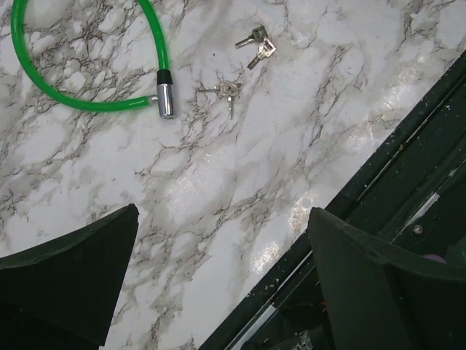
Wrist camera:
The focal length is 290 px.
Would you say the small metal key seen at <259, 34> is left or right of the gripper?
Should be right.
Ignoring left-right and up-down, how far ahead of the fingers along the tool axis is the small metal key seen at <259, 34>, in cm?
The small metal key seen at <259, 34> is 27.9 centimeters ahead.
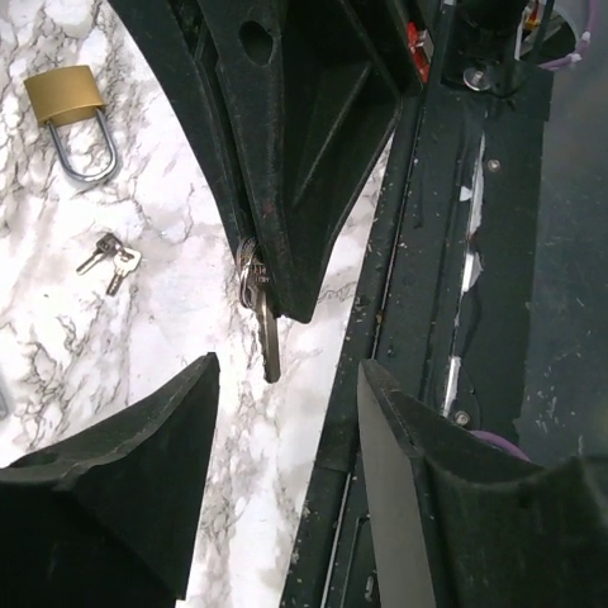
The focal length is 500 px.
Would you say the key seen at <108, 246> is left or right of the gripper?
Should be left.
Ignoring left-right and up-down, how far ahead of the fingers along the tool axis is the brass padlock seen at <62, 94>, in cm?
The brass padlock seen at <62, 94> is 32.9 centimeters ahead.
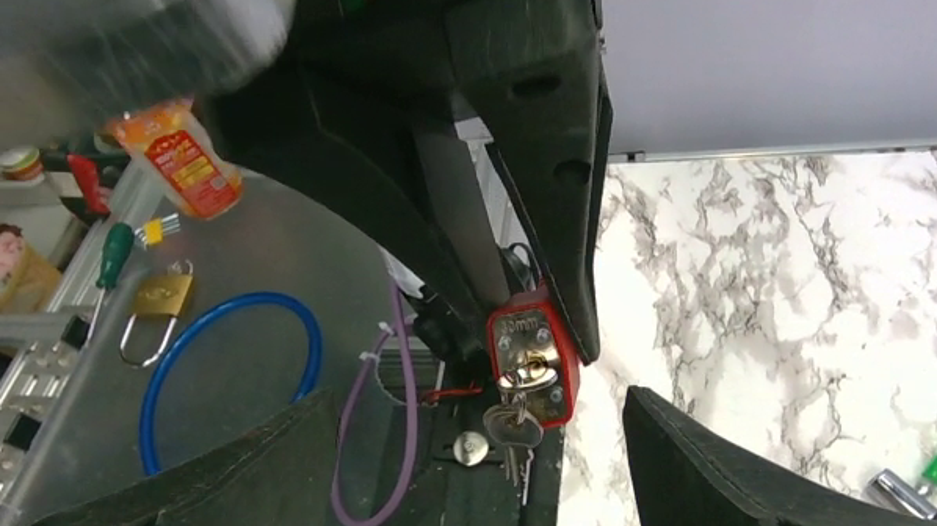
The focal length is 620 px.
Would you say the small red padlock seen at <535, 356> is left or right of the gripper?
Should be right.
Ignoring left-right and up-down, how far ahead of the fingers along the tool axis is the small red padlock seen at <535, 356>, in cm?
The small red padlock seen at <535, 356> is 1.6 centimeters ahead.
